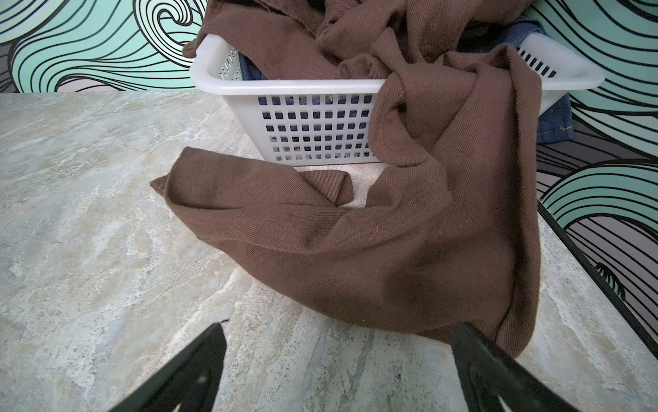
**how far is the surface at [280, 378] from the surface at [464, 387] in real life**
Around 0.112 m.

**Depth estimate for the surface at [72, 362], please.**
Around 0.149 m.

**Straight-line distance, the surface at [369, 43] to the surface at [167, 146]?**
Around 0.262 m.

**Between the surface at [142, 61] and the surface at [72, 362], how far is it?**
Around 0.401 m.

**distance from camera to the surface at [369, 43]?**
Around 0.203 m.

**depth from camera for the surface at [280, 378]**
Around 0.147 m.

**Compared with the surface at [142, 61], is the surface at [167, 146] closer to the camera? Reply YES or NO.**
YES.

